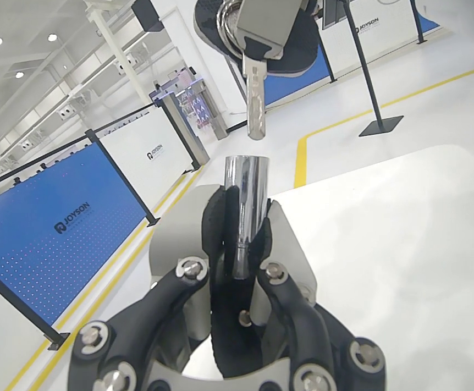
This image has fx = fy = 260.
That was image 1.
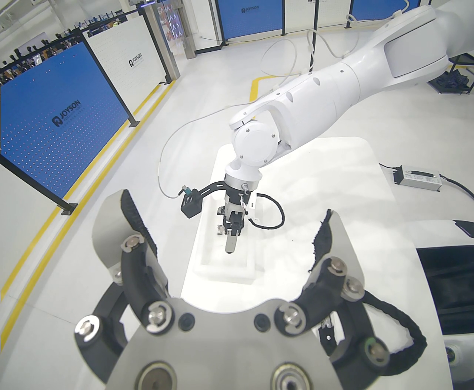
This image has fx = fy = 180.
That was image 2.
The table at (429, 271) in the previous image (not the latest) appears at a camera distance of thirty-six centimetres.
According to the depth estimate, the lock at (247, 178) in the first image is eleven centimetres from the camera.
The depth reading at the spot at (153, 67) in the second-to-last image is five hundred thirty-two centimetres.
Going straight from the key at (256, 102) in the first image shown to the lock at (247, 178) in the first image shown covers three centimetres.
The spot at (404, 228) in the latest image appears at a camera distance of forty-five centimetres.
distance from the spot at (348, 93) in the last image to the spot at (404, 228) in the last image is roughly forty-two centimetres
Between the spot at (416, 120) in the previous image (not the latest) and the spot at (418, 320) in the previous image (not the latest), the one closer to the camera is the spot at (418, 320) in the previous image (not the latest).
